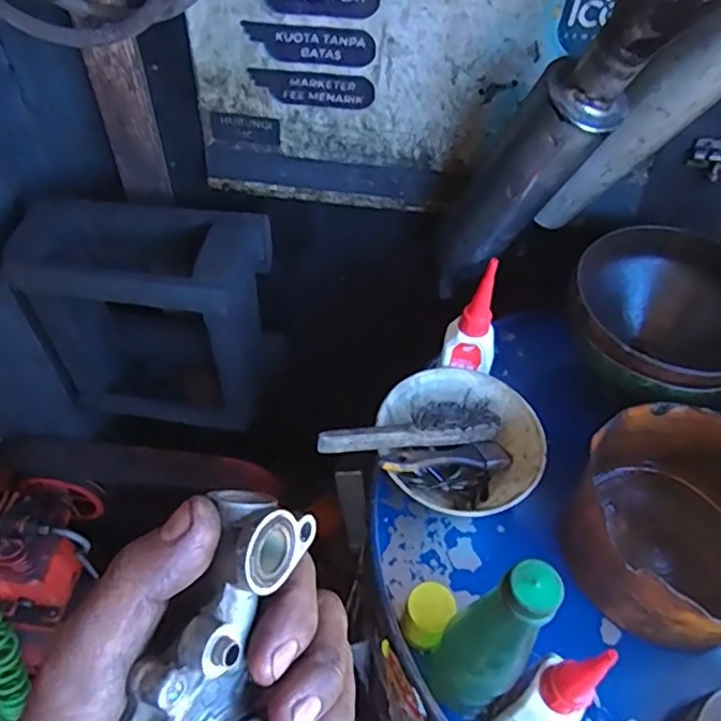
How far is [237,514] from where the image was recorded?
0.20 metres

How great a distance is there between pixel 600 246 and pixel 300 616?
0.57 m

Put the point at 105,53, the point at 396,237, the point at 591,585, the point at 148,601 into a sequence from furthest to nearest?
1. the point at 396,237
2. the point at 105,53
3. the point at 591,585
4. the point at 148,601

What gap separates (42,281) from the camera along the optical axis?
0.65 metres

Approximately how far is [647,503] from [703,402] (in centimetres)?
12.0

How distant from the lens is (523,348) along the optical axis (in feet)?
2.40

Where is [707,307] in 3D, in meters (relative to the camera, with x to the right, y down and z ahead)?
(0.365, -0.056, 0.642)

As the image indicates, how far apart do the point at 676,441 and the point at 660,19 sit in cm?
36.2

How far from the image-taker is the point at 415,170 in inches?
27.16

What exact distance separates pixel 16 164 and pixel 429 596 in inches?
26.29

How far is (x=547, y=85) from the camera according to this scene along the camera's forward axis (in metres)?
0.49

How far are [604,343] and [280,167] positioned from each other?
1.323 ft

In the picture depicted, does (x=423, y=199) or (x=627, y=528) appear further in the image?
(x=423, y=199)

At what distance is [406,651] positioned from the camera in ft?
1.61

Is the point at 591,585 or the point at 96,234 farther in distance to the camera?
the point at 96,234

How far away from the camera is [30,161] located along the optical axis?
74.5cm

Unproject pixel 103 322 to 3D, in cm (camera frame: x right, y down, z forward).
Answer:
(-33.8, -5.0, 80.3)

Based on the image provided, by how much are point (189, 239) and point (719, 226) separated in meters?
0.60

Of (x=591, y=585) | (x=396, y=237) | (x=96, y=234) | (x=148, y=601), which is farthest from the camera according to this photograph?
(x=396, y=237)

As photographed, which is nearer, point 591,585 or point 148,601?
point 148,601

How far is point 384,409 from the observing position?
58.0 cm

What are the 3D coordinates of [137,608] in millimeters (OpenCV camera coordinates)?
(-67, 74, 183)

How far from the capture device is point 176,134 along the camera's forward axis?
698mm
